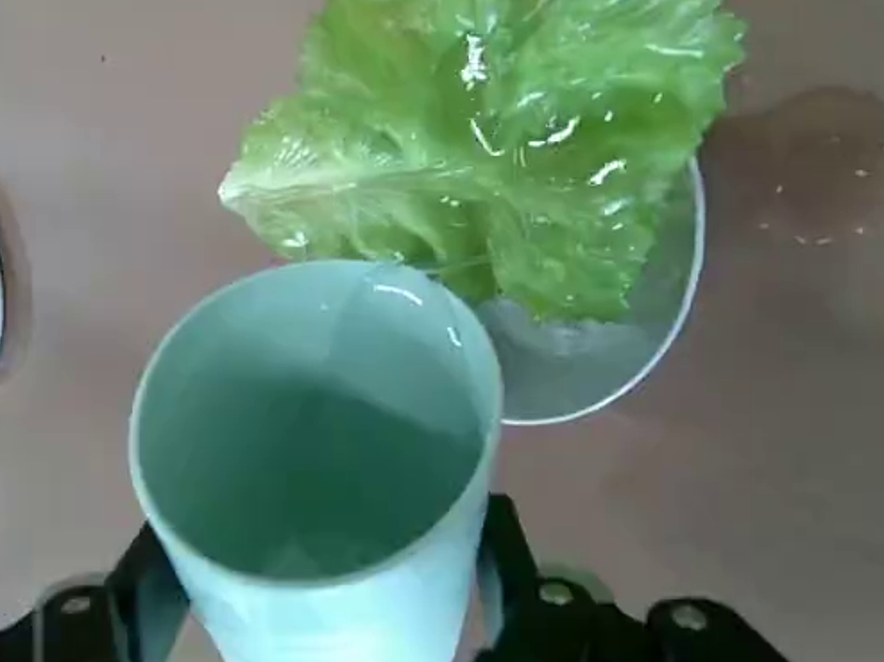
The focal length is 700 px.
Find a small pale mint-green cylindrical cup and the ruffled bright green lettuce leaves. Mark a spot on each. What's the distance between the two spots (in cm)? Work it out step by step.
Small pale mint-green cylindrical cup: pixel (312, 476), depth ~ 17.0 cm
Ruffled bright green lettuce leaves: pixel (500, 154), depth ~ 19.0 cm
Difference in the image plane ~ 9.6 cm
Depth difference = 19.0 - 17.0 = 2.0 cm
Straight-line distance = sqrt(difference in the image plane**2 + depth difference**2) = sqrt(9.6**2 + 2.0**2) = 9.8 cm
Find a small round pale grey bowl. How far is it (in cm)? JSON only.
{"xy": [609, 360], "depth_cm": 19.0}
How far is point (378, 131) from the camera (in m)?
0.200
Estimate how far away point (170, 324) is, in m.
0.401
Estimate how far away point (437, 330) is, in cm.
13.7
